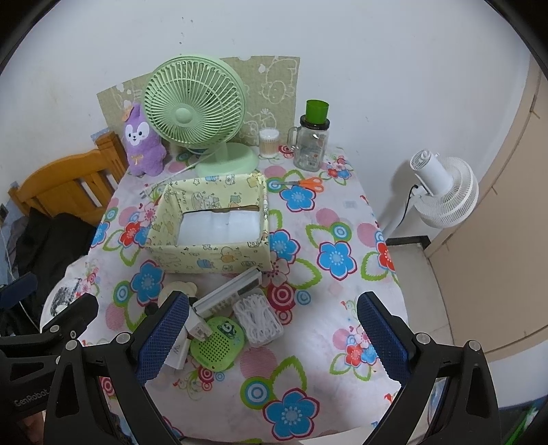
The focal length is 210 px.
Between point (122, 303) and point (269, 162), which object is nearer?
point (122, 303)

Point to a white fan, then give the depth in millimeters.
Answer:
[442, 195], 534 millimeters

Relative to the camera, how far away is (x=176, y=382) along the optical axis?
253 mm

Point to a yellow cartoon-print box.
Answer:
(209,255)

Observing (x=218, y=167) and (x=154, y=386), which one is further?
(x=218, y=167)

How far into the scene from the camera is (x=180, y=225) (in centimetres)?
41.7

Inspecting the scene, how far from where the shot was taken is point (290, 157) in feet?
1.881

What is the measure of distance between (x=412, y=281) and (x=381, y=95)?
1.122 m

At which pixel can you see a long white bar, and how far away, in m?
(228, 291), 0.310 m

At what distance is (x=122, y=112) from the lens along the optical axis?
1.421 ft

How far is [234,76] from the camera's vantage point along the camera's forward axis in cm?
27.4

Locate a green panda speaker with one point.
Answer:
(218, 342)

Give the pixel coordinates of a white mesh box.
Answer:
[259,320]

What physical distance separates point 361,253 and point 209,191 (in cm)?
32.3

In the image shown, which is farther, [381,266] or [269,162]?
[269,162]

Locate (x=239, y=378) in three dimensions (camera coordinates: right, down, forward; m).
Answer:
(-0.050, 0.222, 0.267)

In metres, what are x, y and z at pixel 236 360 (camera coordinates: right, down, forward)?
(-0.056, 0.197, 0.283)

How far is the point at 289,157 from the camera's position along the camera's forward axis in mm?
573

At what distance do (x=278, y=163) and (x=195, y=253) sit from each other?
0.362 m

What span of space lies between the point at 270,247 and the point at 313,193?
18.0 centimetres

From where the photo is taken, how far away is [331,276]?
0.368m

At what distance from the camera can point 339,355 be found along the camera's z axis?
0.288 m
